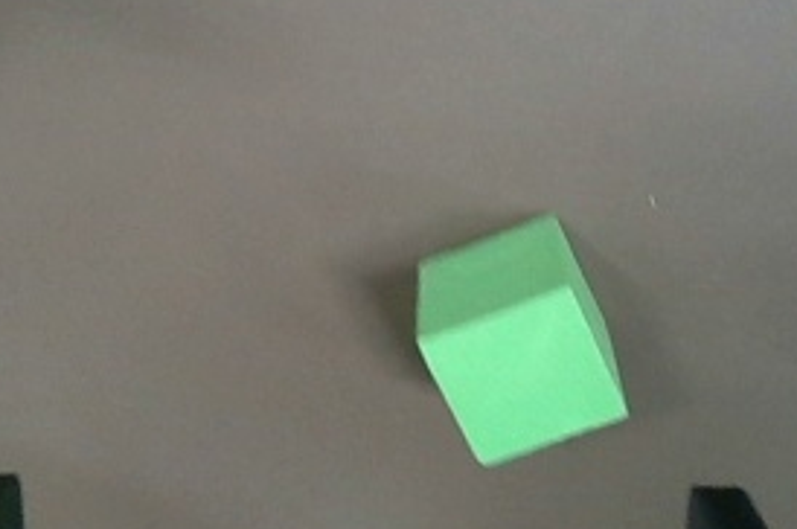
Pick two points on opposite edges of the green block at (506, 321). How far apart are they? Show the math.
Actual size ≈ 8.3 cm
Endpoints: (477, 241), (552, 442)
Size in the image = √((552 − 477)² + (442 − 241)²) = 215 px
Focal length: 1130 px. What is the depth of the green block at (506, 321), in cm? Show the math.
Distance = focal length × actual size / size in the image = 1130 × 8.3 / 215 = 43.6 cm
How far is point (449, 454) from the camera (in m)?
0.50
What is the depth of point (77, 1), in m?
0.43
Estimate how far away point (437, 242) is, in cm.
46.3
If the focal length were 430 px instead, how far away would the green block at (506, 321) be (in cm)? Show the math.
Distance = focal length × actual size / size in the image = 430 × 8.3 / 215 = 16.6 cm
